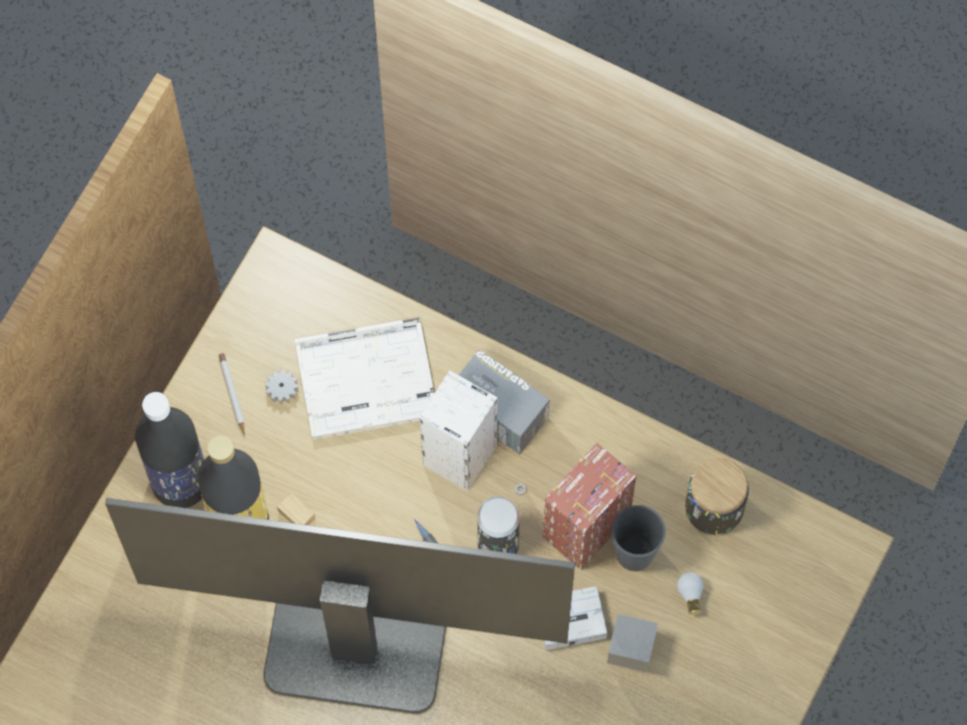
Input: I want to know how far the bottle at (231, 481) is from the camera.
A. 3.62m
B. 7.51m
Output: A
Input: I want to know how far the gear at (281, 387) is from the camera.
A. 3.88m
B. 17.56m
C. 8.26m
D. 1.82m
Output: A
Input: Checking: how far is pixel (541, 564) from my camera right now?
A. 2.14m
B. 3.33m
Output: B
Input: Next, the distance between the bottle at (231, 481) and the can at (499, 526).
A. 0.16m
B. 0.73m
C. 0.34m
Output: C
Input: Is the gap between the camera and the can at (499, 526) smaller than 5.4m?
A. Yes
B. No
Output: A
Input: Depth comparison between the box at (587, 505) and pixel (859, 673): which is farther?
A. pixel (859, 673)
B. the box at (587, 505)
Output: A
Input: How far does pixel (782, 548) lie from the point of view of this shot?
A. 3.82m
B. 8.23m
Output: A
